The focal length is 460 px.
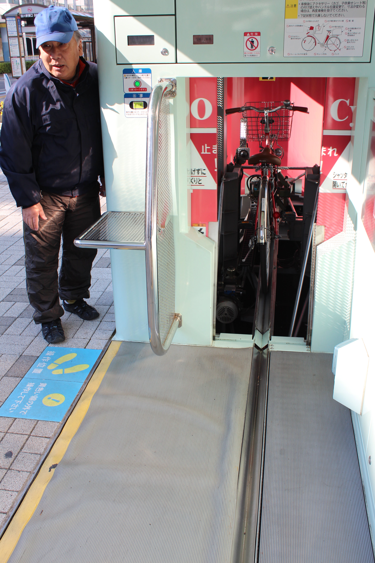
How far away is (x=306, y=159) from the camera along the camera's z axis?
592cm

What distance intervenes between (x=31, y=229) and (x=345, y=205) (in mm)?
2023

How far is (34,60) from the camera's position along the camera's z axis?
10.4m

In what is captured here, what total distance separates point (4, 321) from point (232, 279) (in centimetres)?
183

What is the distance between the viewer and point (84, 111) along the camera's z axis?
2844 millimetres

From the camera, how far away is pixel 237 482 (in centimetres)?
218

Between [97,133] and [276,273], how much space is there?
2033mm

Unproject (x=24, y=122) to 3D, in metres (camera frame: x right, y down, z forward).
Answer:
(-0.95, -0.93, 2.71)

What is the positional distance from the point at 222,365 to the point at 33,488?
4.33 ft

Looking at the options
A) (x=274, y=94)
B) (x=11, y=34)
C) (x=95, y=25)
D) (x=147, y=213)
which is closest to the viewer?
(x=147, y=213)

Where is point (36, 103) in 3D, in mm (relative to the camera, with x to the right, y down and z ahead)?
(-888, -1047, 2717)

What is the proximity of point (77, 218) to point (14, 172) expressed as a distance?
574 mm

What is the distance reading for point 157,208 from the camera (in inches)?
89.6

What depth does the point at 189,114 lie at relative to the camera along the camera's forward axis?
2.84 metres

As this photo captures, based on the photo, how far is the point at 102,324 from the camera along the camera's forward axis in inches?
139

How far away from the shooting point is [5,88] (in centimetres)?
2091

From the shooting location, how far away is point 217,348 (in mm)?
3160

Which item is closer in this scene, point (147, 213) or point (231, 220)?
point (147, 213)

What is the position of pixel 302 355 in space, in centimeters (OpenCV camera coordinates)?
(76, 49, 306)

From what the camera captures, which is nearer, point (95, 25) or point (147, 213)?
point (147, 213)

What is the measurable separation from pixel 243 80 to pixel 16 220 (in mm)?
3267

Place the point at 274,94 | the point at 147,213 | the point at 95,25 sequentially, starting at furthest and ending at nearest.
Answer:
the point at 274,94 → the point at 95,25 → the point at 147,213

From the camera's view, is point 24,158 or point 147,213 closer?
point 147,213
